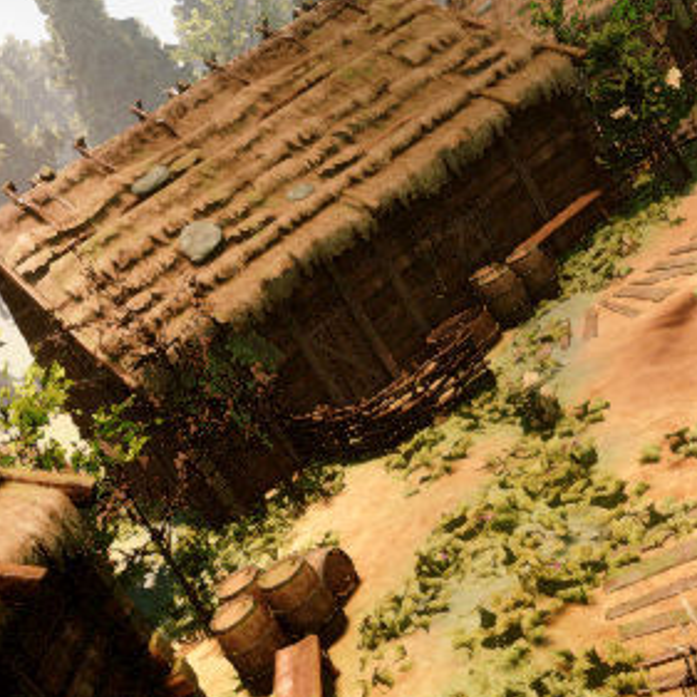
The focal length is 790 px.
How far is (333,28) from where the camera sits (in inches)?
837

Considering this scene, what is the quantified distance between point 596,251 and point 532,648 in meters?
12.2

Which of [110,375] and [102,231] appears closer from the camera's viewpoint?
[110,375]

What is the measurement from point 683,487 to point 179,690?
5600 millimetres

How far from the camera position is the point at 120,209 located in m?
17.3

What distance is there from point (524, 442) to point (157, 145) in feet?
37.7

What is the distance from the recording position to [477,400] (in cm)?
1382

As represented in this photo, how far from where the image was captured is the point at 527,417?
12.1 m

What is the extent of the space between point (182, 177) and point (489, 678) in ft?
44.2

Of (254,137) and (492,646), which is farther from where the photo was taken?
(254,137)

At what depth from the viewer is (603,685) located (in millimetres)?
6614

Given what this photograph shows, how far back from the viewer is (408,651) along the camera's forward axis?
26.7 feet

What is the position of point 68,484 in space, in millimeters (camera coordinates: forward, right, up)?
(7664, -2863, -1380)

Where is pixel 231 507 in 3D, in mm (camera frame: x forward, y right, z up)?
(14965, -2261, -3075)

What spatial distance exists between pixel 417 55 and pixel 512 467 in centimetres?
1210

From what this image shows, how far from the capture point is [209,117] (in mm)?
19248

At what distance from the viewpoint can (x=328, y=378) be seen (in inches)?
650

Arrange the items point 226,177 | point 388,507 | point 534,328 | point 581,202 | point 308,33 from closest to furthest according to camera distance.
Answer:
point 388,507 → point 534,328 → point 226,177 → point 581,202 → point 308,33

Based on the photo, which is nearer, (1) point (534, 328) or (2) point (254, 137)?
(1) point (534, 328)

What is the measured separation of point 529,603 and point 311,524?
556cm

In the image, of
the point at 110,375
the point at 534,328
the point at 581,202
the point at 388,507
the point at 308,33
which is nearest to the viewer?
the point at 388,507

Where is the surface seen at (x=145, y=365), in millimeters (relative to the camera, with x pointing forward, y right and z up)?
(14419, -3785, -323)

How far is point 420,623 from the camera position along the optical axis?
841cm
